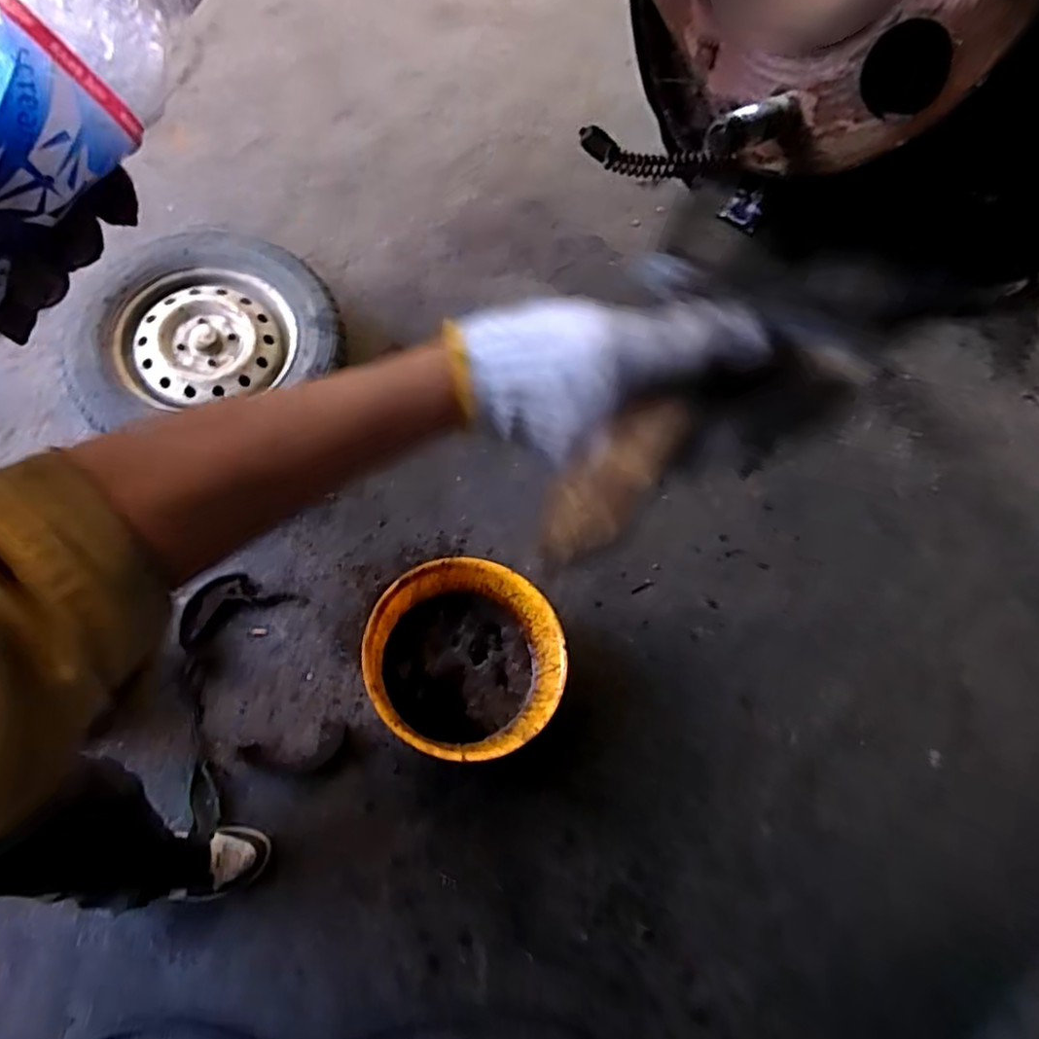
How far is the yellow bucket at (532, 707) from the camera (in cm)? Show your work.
Opposite edges: (360, 659), (568, 659)
Actual span: about 37.7 cm
Span in pixels = 568 - 360 = 208 px
Focal length: about 670 px
Distance from the camera = focal length * actual span / span in pixels = 670 * 37.7 / 208 = 121.4 cm
